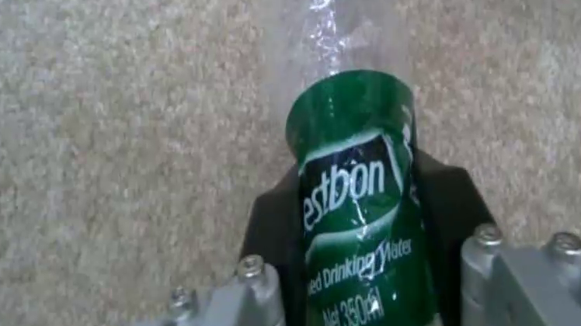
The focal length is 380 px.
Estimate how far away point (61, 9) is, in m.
0.15
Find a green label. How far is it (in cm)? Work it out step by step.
Position in the image: (349, 125)
Endpoints: (302, 221), (420, 211)
Span in pixels = sqrt((420 - 302)**2 + (221 - 211)**2) = 118 px
Physical span ~ 3.1 cm
Depth = focal length * physical span / span in pixels = 380 * 3.1 / 118 = 10.0 cm
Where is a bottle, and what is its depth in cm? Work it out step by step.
Position in the image: (336, 39)
Endpoints: (286, 136), (413, 121)
Span in pixels = sqrt((413 - 286)**2 + (136 - 121)**2) = 128 px
Physical span ~ 3.8 cm
Depth = focal length * physical span / span in pixels = 380 * 3.8 / 128 = 11.3 cm
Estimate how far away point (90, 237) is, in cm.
12.7
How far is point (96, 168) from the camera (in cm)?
13.5
